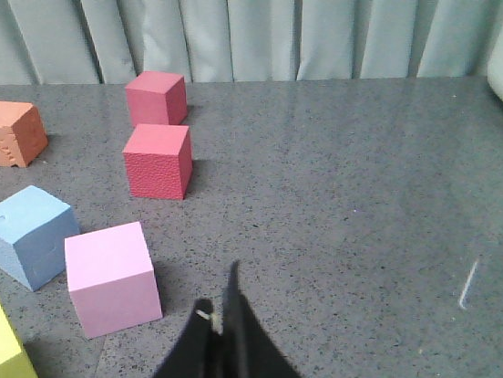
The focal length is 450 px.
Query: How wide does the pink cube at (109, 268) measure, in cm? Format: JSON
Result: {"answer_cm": 6.2}
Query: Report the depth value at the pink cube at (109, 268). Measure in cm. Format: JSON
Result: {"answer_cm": 34.0}
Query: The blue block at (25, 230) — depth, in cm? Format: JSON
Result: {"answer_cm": 38.0}
